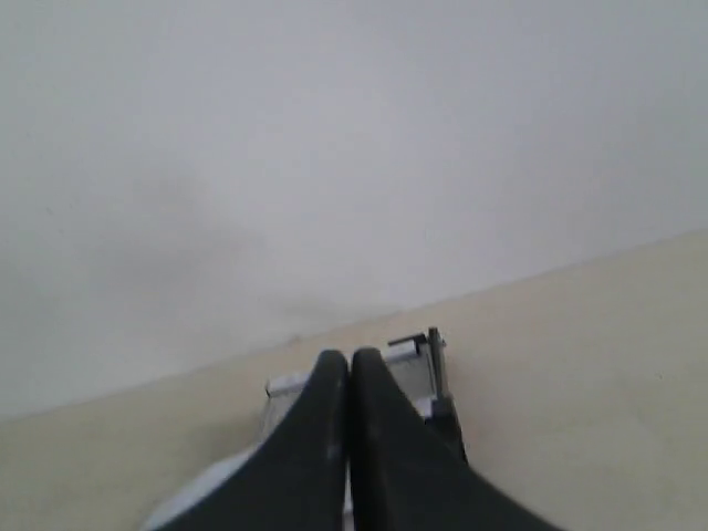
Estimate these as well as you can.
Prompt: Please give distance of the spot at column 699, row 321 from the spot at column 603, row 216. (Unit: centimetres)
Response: 17 centimetres

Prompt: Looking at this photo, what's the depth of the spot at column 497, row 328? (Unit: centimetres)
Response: 61 centimetres

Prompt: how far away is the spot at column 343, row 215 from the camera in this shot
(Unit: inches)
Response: 26 inches

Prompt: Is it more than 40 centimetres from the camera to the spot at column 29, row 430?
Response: yes

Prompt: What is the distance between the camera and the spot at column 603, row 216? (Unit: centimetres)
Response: 63 centimetres

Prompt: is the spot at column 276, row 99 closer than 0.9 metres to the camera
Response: yes

